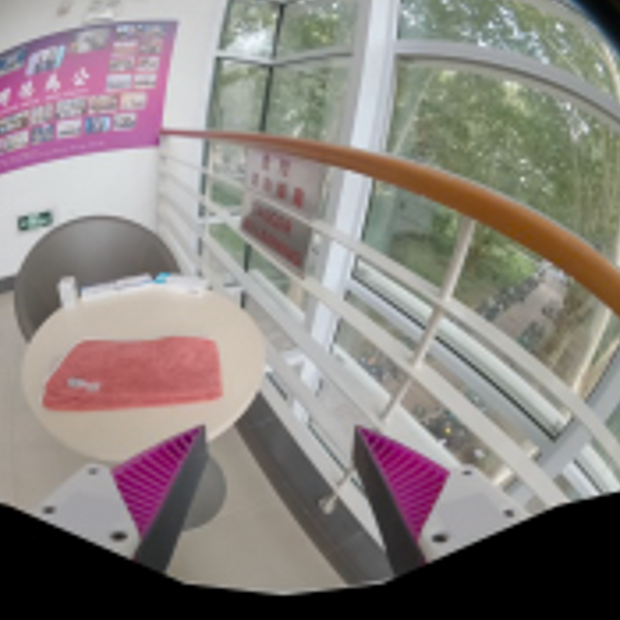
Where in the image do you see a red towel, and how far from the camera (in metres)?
(129, 373), 0.510 metres

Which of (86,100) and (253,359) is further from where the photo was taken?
(86,100)

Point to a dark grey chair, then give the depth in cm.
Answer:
[90,267], 116.0 cm

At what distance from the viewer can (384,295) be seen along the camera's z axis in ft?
6.561

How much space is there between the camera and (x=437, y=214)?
1.577 meters

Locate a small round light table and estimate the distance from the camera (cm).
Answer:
(224,338), 69.9 cm

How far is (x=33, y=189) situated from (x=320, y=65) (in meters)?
2.471

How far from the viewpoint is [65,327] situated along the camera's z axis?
1.953ft

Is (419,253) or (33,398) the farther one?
(419,253)

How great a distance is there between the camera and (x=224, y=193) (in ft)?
9.304

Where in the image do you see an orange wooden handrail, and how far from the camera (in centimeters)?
(455, 196), 39.8 centimeters

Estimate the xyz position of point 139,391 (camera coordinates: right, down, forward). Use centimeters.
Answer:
(-30.2, 14.6, 48.3)

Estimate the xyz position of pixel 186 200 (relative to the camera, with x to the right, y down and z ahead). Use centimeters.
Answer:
(-106.0, -96.4, 242.7)

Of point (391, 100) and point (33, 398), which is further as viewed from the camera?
point (391, 100)

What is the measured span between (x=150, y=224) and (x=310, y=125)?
1.596 metres

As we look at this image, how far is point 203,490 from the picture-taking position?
993 millimetres

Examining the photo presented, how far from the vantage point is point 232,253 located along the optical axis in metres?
3.260

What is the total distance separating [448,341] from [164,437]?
1.602 meters

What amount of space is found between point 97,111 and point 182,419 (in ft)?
7.968

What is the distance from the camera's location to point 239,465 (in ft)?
3.874

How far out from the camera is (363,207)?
190.1 cm
